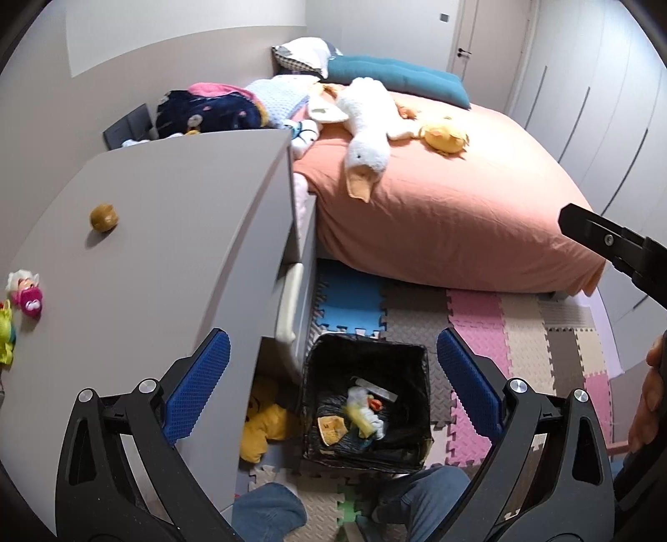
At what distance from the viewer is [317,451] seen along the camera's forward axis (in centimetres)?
53.4

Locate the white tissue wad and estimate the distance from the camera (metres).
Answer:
(377, 425), 0.686 metres

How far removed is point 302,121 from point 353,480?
1252 millimetres

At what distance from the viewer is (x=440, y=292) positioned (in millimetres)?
1067

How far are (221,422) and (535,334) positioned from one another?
1.32 meters

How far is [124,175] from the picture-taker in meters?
0.29

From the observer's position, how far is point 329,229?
33.84 inches

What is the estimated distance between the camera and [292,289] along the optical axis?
0.56 m

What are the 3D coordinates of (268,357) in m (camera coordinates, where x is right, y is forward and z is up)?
(-0.164, 0.595, -0.227)

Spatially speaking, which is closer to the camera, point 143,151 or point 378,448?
point 143,151

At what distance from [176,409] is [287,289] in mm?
496

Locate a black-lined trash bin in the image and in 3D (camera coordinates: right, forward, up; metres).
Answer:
(411,359), at (0.231, 0.720, -0.282)

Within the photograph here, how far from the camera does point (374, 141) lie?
0.74 meters

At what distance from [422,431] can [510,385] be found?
0.69 m

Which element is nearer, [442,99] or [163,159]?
[163,159]

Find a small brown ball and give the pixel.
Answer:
[103,217]

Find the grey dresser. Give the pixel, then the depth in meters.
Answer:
(167,234), 0.214 meters

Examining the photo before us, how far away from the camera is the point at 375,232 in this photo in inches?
33.24

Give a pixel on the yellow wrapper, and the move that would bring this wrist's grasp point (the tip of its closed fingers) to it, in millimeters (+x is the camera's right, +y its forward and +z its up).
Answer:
(359,415), offset (77, 581, -436)

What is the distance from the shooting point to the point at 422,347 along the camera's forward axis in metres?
0.67

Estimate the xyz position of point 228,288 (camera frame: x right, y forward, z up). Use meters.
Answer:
(-0.092, 0.210, -0.020)

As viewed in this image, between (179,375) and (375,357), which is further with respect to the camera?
(375,357)
